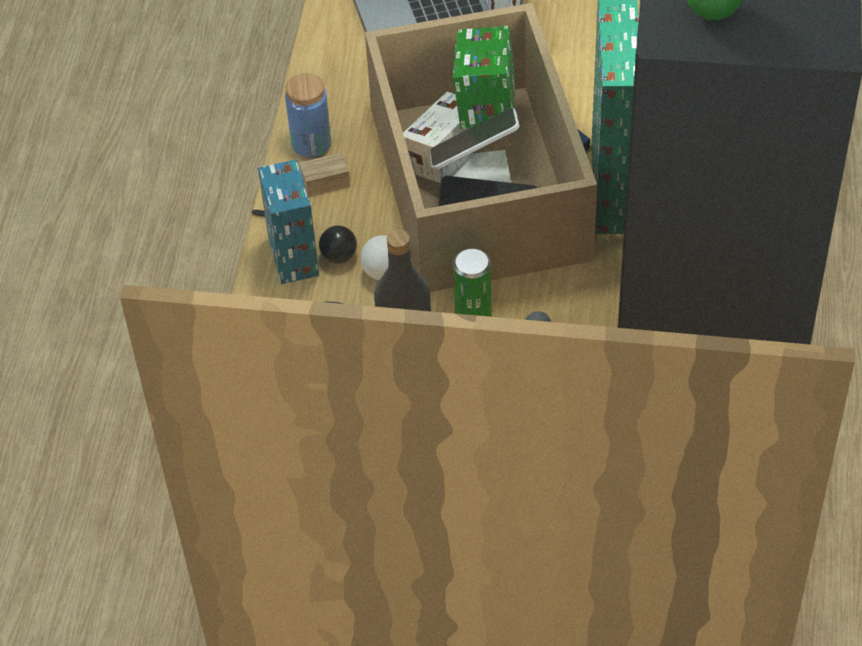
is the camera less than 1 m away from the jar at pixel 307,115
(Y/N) N.
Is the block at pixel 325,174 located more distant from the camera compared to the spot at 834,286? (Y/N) N.
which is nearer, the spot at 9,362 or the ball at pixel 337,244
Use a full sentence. Of the spot at 9,362 and the ball at pixel 337,244, the shallower in depth is the ball at pixel 337,244.
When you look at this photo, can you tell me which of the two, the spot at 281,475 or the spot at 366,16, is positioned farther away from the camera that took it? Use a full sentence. Between the spot at 366,16 and the spot at 281,475, the one that lies farther from the camera is the spot at 366,16.
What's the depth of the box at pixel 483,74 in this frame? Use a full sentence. The distance from the camera to the box at pixel 483,74 is 2.96 m.
